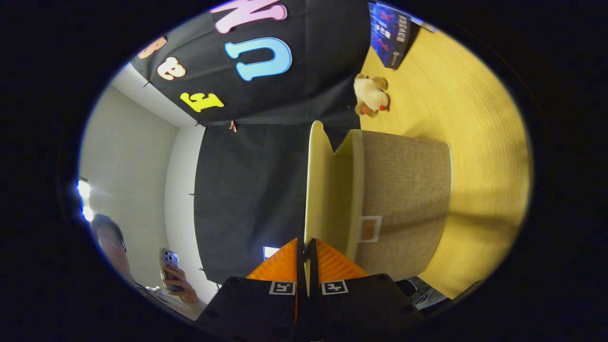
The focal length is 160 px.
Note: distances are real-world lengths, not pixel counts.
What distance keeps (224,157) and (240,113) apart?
0.474 meters

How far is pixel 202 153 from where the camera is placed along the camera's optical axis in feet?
4.357

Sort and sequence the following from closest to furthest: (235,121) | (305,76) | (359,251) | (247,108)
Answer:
(359,251) → (305,76) → (247,108) → (235,121)

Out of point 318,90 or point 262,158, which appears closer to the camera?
point 318,90

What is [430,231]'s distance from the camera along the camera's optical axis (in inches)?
5.91

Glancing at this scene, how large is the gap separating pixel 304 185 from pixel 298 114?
2.021 feet

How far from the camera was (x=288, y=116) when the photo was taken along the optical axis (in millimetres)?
1135

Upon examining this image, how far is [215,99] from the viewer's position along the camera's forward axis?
34.75 inches

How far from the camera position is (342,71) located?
61.8cm

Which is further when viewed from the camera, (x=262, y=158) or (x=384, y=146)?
(x=262, y=158)

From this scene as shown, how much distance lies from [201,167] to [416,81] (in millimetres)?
1718

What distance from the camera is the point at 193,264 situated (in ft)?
3.976

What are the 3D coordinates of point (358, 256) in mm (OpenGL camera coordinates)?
(58, -107, -154)

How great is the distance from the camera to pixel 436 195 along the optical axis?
0.509 ft

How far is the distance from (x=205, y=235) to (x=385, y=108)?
1731 mm

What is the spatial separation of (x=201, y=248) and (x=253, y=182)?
3.482 ft

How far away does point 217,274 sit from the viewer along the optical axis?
1.105 metres

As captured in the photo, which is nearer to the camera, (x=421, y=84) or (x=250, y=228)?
(x=421, y=84)

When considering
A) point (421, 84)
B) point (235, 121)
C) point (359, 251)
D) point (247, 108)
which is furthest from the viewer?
point (235, 121)

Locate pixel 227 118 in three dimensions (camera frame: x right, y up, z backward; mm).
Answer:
(-754, 628, -1220)

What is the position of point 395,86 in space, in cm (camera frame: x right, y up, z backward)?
(24.2, 28.8, -31.0)

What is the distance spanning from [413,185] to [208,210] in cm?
154.0

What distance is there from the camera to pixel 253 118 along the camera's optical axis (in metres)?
1.185
